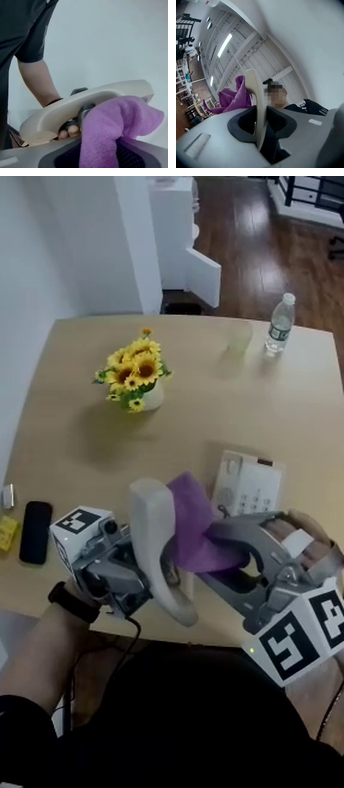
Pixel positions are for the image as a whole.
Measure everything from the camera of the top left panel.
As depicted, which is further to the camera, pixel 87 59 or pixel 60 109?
pixel 87 59

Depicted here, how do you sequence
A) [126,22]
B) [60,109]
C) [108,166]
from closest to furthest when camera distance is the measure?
[108,166]
[60,109]
[126,22]

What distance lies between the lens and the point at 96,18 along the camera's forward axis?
1.893ft

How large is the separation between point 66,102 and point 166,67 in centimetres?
90.2

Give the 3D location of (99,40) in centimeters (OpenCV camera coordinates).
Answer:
(10.7, -32.7, 60.7)

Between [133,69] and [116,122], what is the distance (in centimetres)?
66.5

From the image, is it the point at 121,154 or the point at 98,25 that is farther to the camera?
the point at 98,25

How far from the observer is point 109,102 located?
0.307 ft

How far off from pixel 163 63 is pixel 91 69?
2.153ft

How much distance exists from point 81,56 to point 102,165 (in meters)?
0.653

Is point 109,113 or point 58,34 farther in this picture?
point 58,34

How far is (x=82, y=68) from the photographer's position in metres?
0.660

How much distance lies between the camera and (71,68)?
66.9 centimetres

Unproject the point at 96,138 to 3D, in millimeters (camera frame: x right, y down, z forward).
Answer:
(11, 52, 71)

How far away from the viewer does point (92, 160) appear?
5.9 centimetres

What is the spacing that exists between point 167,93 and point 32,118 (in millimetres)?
1036

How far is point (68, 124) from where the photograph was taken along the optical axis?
131 mm

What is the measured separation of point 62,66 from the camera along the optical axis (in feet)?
2.209

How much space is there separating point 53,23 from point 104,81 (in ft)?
2.034

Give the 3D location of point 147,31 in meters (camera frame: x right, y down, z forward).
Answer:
(0.491, -0.460, 0.532)

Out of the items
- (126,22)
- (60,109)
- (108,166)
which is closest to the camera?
(108,166)

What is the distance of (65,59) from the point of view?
660 mm

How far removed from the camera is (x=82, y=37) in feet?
2.026
